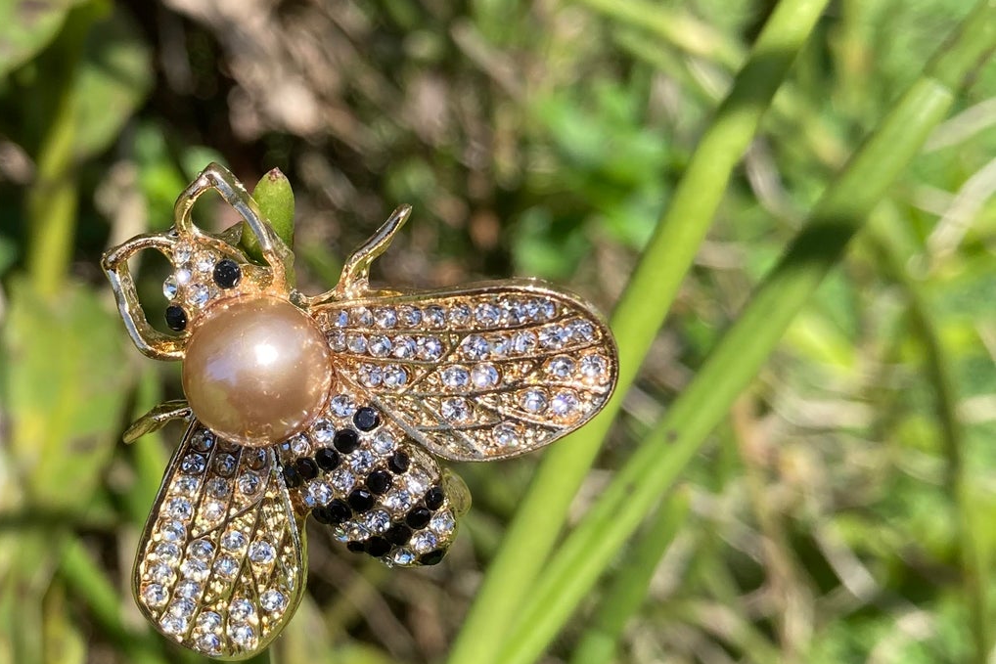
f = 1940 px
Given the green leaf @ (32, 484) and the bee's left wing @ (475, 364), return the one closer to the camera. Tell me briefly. The bee's left wing is the nearer one.
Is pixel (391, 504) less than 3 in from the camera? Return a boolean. False
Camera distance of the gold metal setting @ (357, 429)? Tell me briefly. 6.0 in from the camera.
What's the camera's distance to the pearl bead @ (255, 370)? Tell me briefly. Somewhere near 5.7 in.
